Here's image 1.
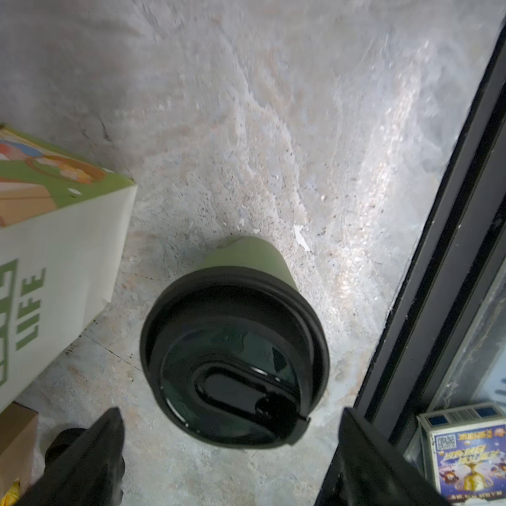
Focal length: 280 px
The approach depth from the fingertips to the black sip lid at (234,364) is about 2.4cm.
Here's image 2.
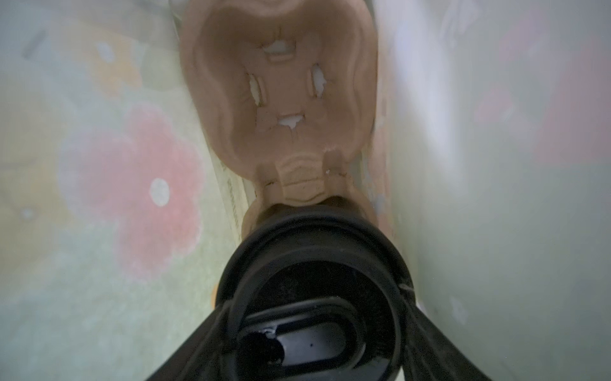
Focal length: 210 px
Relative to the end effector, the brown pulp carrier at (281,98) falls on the left.
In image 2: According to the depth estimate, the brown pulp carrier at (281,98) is 14.8cm from the camera.
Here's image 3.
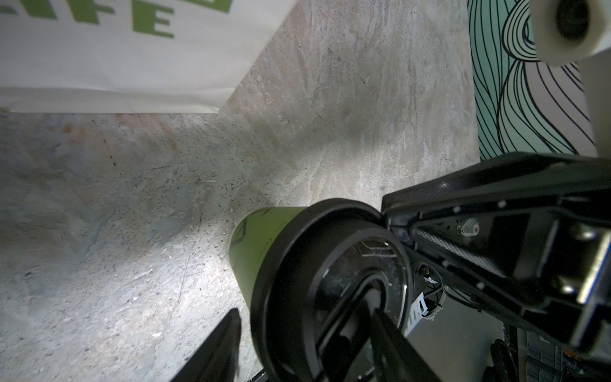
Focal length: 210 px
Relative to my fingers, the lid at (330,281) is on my right.
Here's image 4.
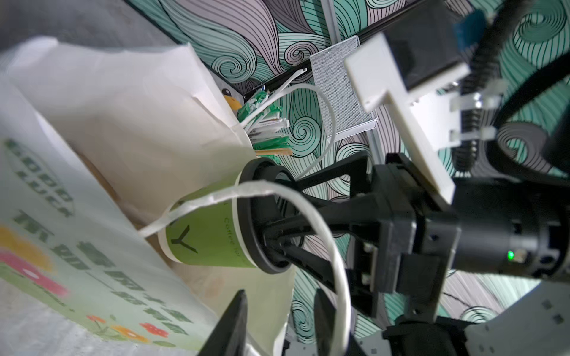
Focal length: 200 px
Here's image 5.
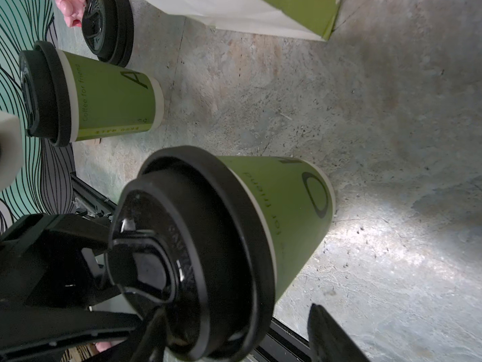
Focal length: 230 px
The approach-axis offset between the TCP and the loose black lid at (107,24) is 28.1cm.
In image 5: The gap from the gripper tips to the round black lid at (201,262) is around 3.8cm.
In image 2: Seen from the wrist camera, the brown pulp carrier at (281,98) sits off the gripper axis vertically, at 7.2cm up.
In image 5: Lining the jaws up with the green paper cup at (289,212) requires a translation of 2.5cm right and 3.3cm up.
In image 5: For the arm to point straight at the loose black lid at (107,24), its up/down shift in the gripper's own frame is 12.8cm up.
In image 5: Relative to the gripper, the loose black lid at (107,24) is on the left.
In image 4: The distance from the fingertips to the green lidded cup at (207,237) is 8.3cm.
